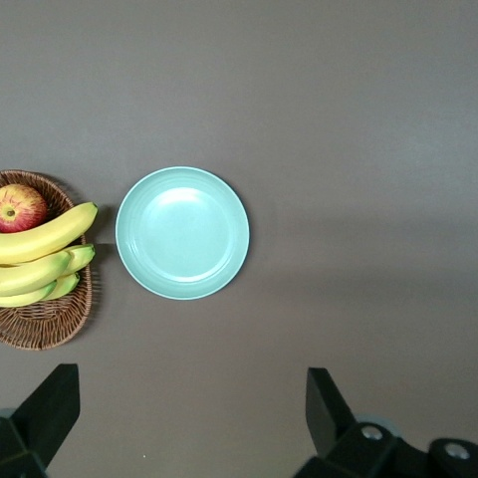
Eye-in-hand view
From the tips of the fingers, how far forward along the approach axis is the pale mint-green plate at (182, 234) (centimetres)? 42.9cm
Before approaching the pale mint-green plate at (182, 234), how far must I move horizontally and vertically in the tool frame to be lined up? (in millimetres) 44mm left and 38mm up
